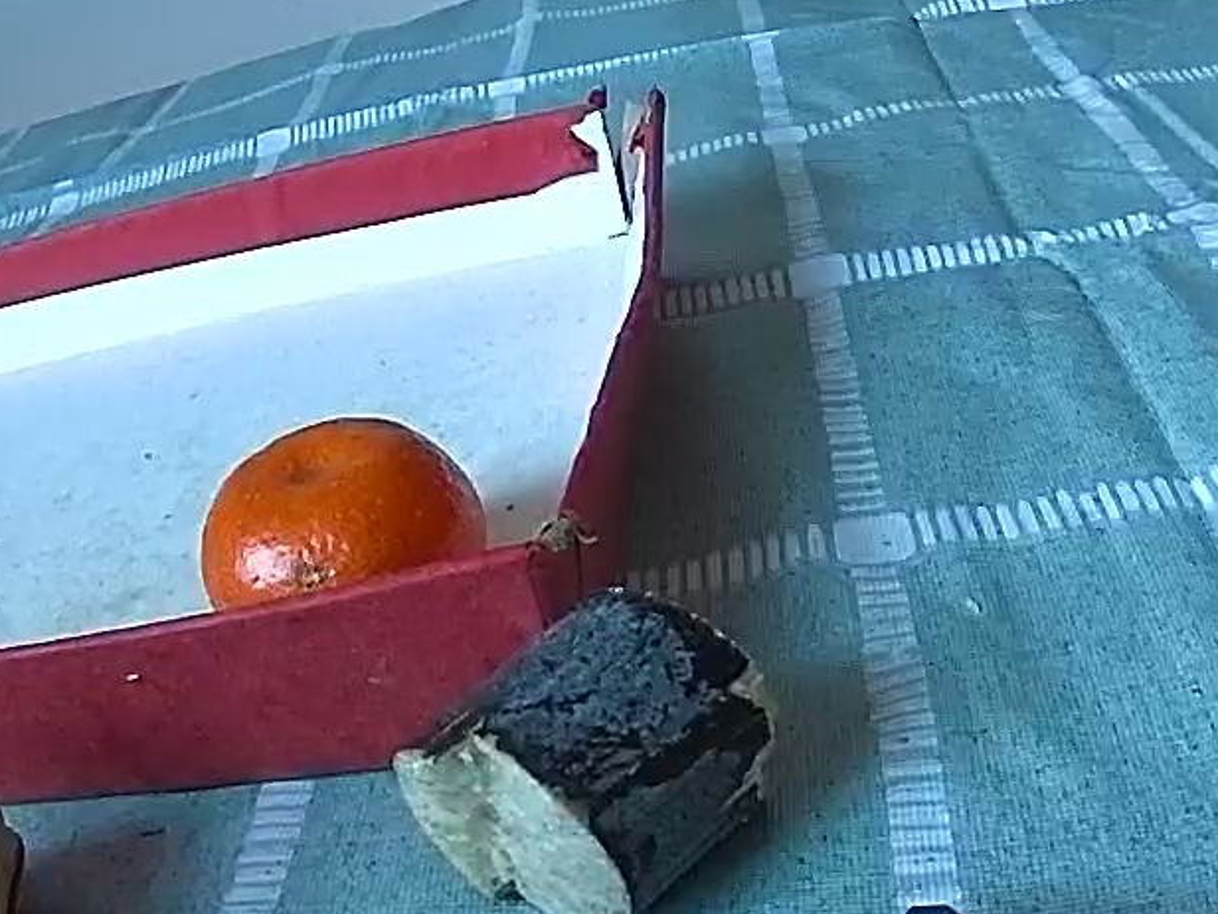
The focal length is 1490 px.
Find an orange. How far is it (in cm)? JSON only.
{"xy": [337, 505], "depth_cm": 22.4}
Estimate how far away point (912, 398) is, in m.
0.27
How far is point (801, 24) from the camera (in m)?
0.50
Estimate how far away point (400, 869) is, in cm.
20.3
